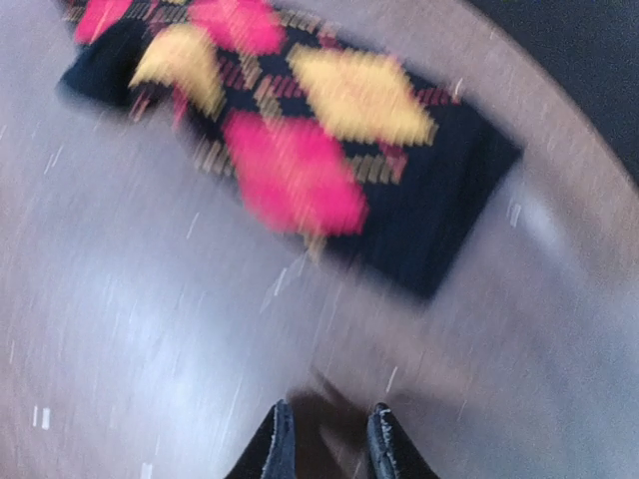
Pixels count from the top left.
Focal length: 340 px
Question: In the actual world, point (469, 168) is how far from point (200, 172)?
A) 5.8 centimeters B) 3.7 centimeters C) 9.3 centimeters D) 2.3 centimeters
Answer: C)

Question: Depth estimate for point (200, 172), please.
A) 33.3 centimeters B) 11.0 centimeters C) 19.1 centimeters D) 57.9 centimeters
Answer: B)

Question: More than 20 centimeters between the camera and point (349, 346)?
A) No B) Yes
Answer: A)

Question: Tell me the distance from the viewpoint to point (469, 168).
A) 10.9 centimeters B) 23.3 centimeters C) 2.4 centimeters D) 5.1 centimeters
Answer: A)

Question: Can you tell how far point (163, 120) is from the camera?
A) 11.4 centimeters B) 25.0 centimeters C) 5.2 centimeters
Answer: A)

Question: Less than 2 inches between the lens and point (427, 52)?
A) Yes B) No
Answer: B)

